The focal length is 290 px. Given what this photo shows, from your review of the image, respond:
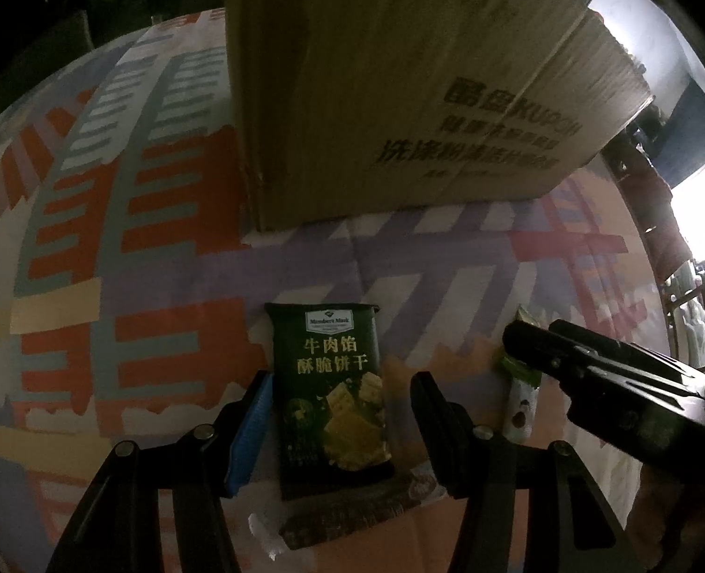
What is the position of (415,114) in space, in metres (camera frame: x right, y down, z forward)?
(0.023, -0.062, 0.089)

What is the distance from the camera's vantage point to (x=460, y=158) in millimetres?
124

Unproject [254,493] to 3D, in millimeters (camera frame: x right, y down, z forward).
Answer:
(-44, 94, 101)

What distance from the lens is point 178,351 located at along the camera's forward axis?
0.379 ft

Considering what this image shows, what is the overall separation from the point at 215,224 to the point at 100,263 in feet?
0.252

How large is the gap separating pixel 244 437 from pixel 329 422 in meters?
0.045

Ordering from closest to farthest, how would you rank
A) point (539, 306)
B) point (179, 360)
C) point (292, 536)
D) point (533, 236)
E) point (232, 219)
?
point (292, 536) < point (179, 360) < point (232, 219) < point (539, 306) < point (533, 236)

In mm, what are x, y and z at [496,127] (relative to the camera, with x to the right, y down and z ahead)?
(65, -72, 103)

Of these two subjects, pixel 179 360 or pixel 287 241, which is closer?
pixel 179 360

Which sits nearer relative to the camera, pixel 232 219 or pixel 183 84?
pixel 232 219

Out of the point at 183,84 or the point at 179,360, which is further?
the point at 183,84

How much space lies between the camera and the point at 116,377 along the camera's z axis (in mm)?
103

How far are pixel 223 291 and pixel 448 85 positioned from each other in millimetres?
130

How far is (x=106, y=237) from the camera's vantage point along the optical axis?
0.124m

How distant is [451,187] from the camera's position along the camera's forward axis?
151mm

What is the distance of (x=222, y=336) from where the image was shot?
123 mm

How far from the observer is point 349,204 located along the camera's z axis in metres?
0.141

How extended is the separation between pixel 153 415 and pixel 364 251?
0.451 ft

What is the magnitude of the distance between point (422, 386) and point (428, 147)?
0.320 feet

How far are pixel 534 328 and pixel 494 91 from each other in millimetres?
108

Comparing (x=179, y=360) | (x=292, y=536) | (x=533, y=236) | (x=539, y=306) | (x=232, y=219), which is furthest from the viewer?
(x=533, y=236)

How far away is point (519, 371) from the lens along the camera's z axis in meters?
0.142

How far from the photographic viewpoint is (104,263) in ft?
0.390
